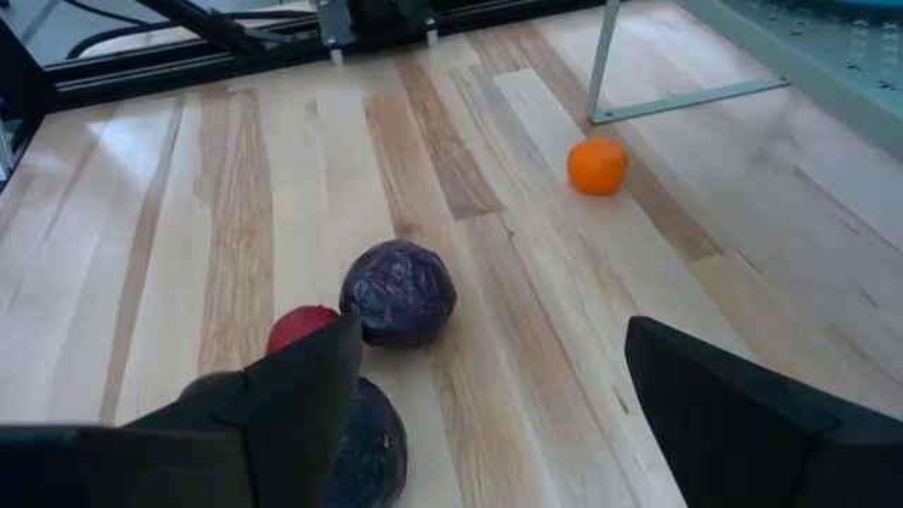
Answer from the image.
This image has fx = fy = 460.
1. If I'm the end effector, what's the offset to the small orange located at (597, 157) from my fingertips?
9 centimeters right; 1 centimeter up; 23 centimeters forward
